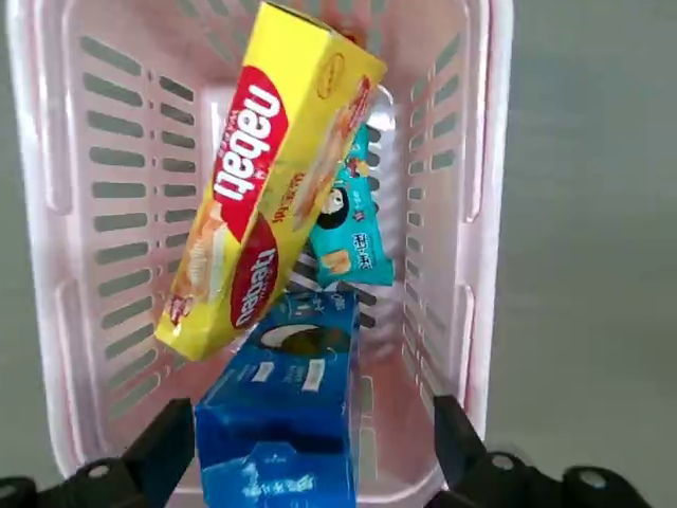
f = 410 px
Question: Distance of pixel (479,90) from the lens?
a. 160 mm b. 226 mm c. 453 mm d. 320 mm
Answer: a.

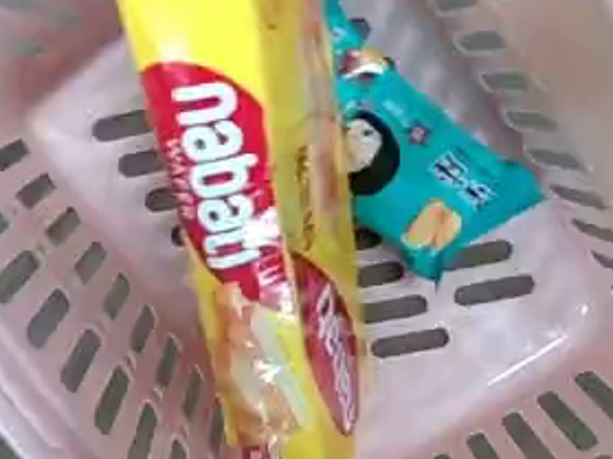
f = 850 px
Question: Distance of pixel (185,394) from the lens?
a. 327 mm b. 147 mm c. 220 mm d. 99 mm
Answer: a.

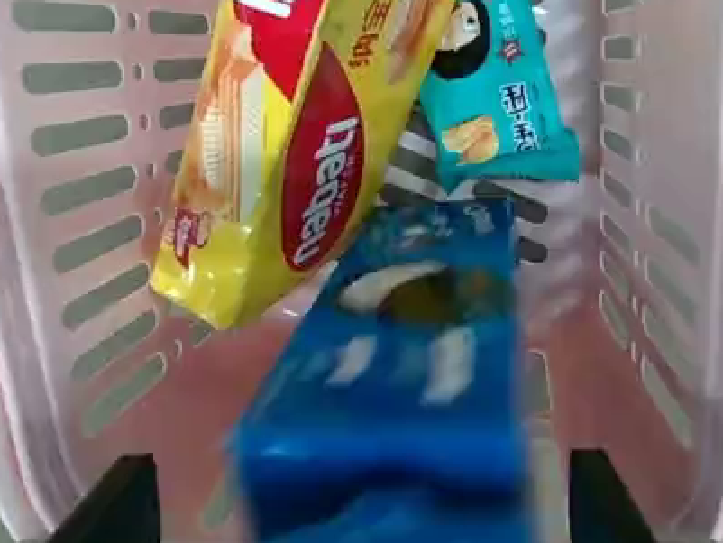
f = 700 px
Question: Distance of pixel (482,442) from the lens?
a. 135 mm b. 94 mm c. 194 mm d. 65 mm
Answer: a.

